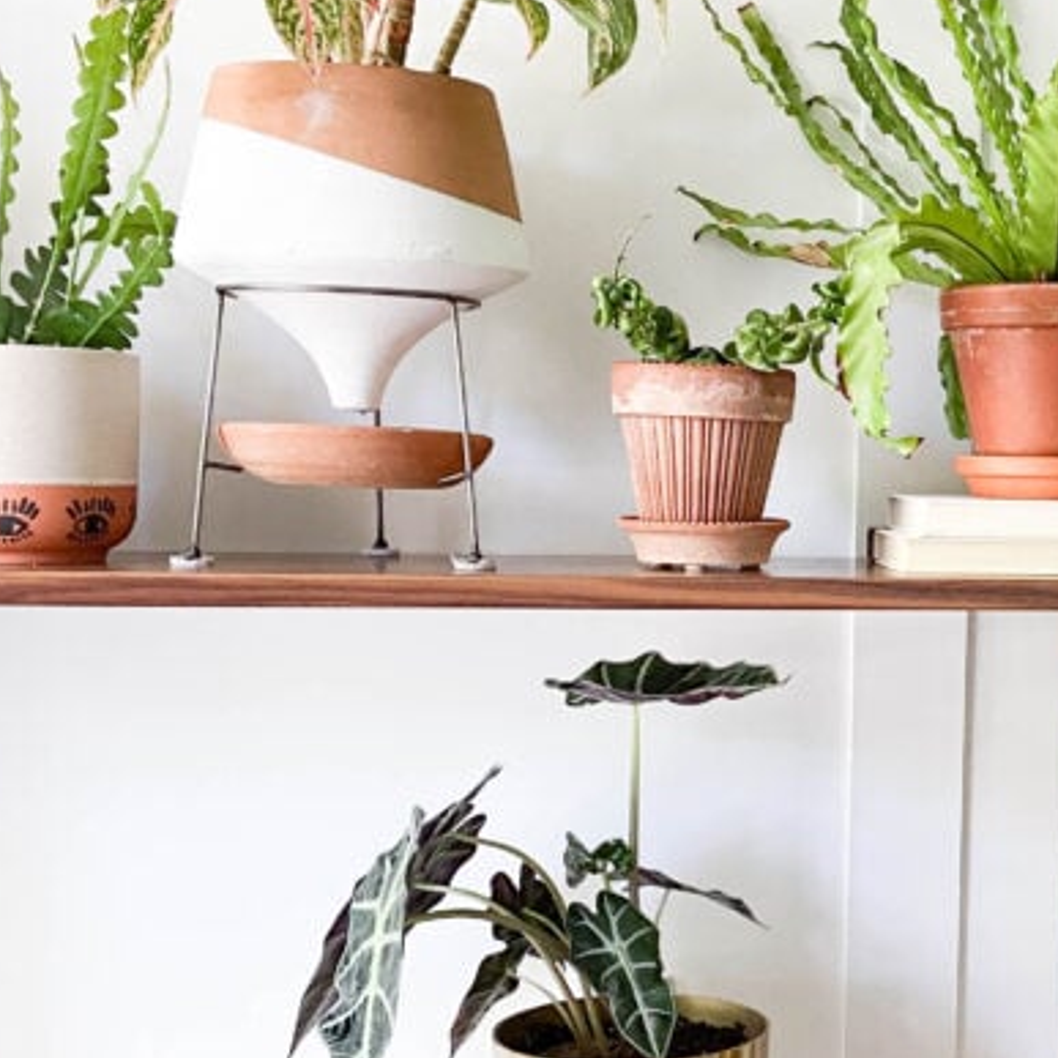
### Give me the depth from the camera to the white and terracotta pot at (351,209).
About 1.64 m.

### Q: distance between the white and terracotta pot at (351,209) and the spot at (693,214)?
About 0.36 m.

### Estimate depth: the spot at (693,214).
About 1.94 m.

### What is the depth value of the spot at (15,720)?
About 1.88 m.

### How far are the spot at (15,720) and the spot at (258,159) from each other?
About 0.50 m.

